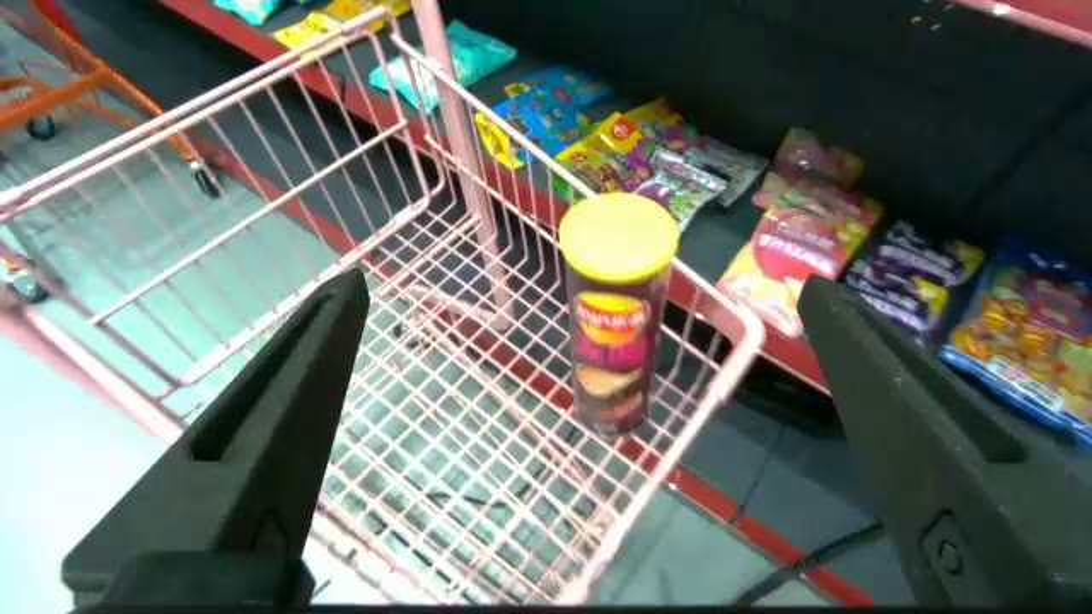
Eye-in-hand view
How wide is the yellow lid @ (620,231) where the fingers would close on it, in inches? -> 2.7
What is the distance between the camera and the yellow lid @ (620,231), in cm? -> 32.8
